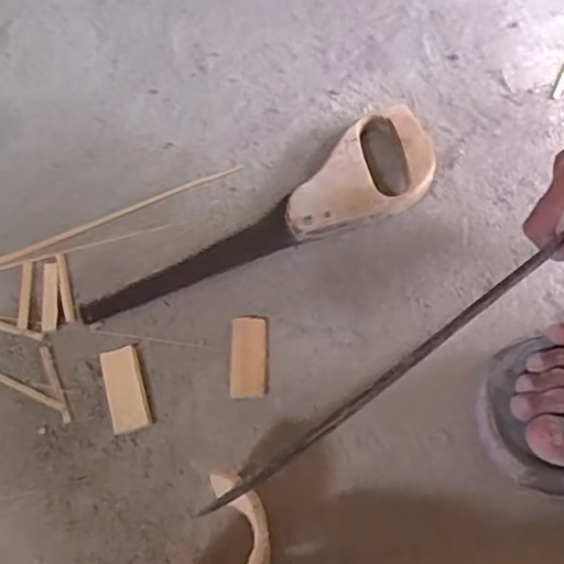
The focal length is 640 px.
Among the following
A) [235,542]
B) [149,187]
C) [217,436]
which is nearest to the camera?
[235,542]

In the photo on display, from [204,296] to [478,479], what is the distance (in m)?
0.241

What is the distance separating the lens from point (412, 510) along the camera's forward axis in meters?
0.421

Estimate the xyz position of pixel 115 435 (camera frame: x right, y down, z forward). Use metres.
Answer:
(-0.117, 0.107, 0.439)

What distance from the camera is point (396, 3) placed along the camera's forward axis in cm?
69.1

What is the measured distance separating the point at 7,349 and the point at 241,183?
0.771ft

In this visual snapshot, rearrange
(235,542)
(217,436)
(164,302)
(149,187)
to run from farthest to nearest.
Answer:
(149,187), (164,302), (217,436), (235,542)

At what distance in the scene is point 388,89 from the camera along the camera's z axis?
61.7 centimetres

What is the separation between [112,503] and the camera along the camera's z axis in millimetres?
415

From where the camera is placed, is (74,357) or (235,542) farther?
(74,357)

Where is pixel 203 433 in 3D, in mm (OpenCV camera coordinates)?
(-55, 107, 443)

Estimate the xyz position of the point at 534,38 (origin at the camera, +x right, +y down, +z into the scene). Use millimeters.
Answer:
(261, -251, 668)

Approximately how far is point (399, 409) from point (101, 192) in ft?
1.011

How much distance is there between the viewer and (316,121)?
0.602 metres

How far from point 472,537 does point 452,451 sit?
56 millimetres

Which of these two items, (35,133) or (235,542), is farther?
(35,133)

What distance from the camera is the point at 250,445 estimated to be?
1.441 feet

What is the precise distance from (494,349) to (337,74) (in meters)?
0.312

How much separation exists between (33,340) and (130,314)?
2.90 inches

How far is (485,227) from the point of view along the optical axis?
1.778 feet

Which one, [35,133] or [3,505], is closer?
[3,505]

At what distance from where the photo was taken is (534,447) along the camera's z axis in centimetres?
41.0

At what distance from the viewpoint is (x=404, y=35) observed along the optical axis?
2.172 ft
